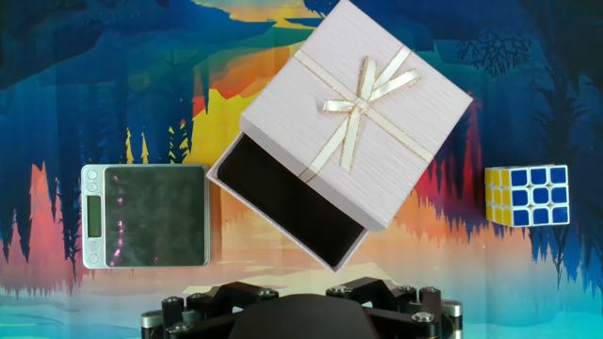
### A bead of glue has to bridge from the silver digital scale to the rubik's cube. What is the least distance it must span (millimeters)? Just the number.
282

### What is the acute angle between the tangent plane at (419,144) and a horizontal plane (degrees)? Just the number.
21

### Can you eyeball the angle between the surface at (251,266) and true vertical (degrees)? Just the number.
90

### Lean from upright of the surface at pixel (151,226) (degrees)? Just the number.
89

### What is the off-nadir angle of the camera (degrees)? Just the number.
0

